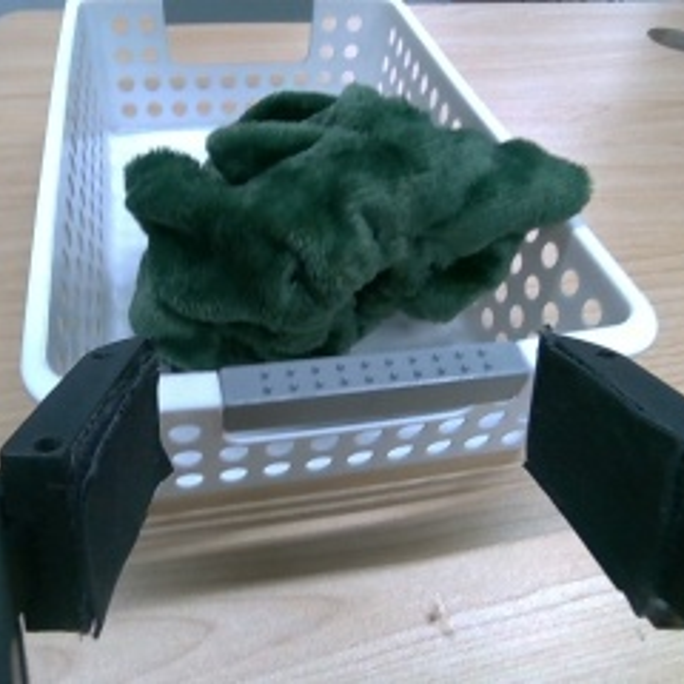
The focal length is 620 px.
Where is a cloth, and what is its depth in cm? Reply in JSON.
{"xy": [349, 215], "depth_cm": 17.5}
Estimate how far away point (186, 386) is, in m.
0.148
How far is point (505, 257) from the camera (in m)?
0.207
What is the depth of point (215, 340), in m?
0.214
